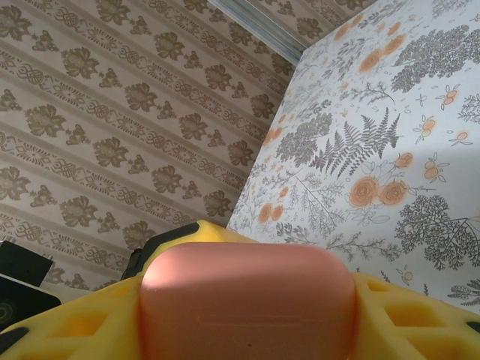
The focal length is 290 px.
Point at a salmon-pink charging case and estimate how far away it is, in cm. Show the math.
Location: (219, 300)
Endpoints: (140, 301), (354, 301)
Apparent size = 354 - 140 = 214 px
True size: about 5.4 cm
Depth = focal length * true size / apparent size = 290 * 5.4 / 214 = 7.3 cm
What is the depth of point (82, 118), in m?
0.617
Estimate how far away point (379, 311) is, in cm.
6.7
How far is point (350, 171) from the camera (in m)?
0.386
